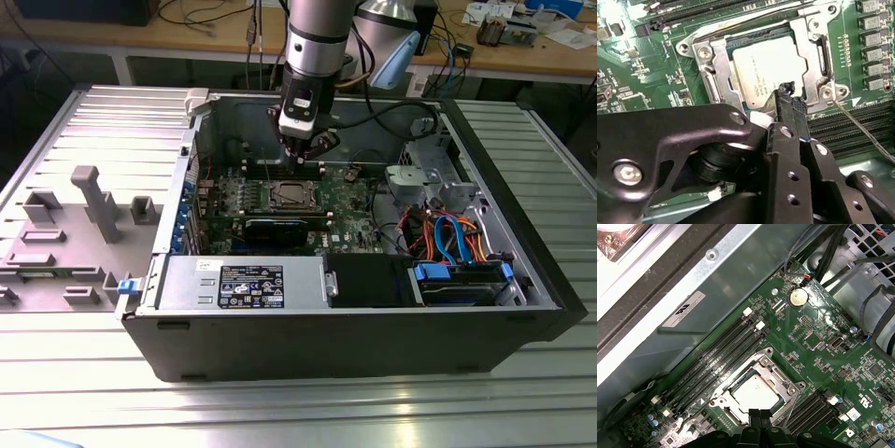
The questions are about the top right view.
the cover at pixel (814, 35) → the thin lever at pixel (873, 140) length:
8.9 cm
sensor-to-cover at pixel (814, 35) distance:
20.2 cm
distance from camera to the thin lever at pixel (873, 140):
23.1 cm
lens-to-socket at pixel (711, 84) distance:
21.1 cm
more remote of the point at (811, 32) and the point at (889, 149):
the point at (889, 149)
closer to viewer the point at (625, 172) vs the point at (865, 58):
the point at (625, 172)
the point at (760, 64) depth (from camera):
20.4 cm
